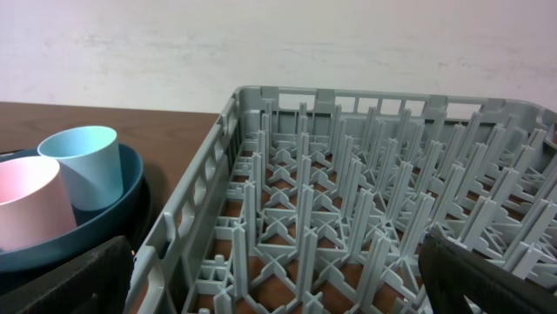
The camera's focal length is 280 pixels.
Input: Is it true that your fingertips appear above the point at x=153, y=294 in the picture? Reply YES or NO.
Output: YES.
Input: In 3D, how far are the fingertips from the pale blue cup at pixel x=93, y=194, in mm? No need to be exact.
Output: The gap is 317 mm.
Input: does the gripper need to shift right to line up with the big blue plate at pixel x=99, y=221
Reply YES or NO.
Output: NO
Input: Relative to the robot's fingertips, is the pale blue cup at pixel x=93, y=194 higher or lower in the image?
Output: In the image, the pale blue cup at pixel x=93, y=194 appears higher than the robot's fingertips.
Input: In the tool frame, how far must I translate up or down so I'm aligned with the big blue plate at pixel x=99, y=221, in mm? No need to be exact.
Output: It's 100 mm down.
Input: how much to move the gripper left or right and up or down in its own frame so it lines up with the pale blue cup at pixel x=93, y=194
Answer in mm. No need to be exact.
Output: It's 215 mm left and 107 mm down.
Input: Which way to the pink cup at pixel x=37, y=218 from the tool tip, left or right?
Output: Left, that's it.
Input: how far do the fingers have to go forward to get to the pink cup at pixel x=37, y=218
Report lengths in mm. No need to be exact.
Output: About 125 mm.
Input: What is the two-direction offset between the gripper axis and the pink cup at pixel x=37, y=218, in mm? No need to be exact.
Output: Move the gripper 208 mm left and 79 mm down.
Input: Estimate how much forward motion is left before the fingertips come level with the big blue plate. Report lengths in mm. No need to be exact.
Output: Roughly 148 mm ahead of the tips.
